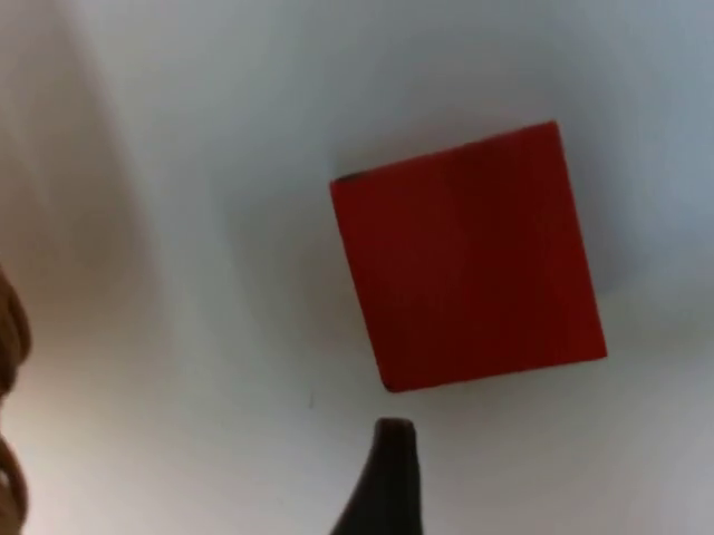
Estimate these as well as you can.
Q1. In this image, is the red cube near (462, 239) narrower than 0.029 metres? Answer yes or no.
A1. no

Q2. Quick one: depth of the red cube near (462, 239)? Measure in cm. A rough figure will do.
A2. 14 centimetres

